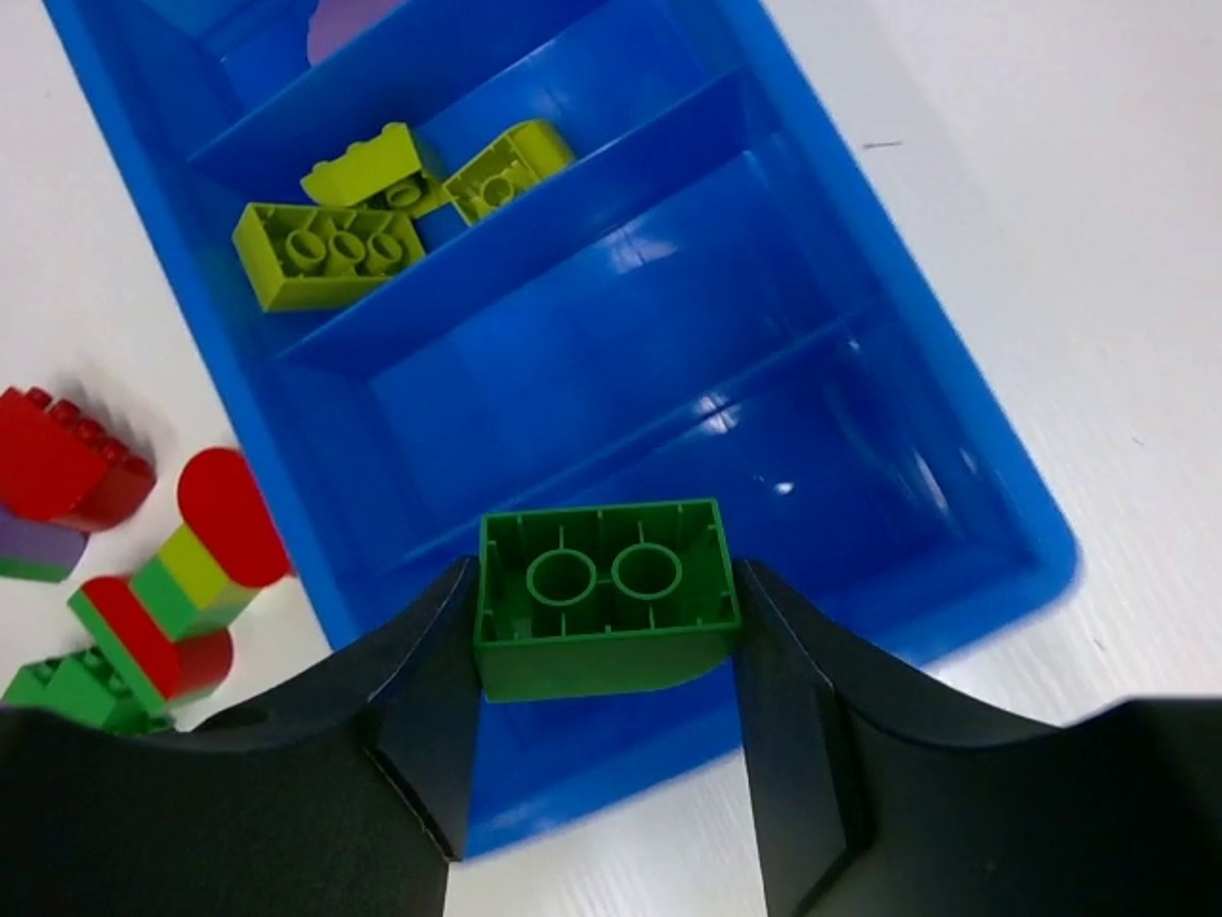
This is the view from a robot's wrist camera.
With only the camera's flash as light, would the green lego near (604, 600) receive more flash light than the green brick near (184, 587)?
Yes
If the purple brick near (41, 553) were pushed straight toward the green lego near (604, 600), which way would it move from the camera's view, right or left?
Right
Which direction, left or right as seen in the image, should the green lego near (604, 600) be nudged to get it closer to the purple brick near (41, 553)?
Left
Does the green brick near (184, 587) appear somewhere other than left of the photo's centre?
No
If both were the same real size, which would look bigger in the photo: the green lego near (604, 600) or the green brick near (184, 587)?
The green lego
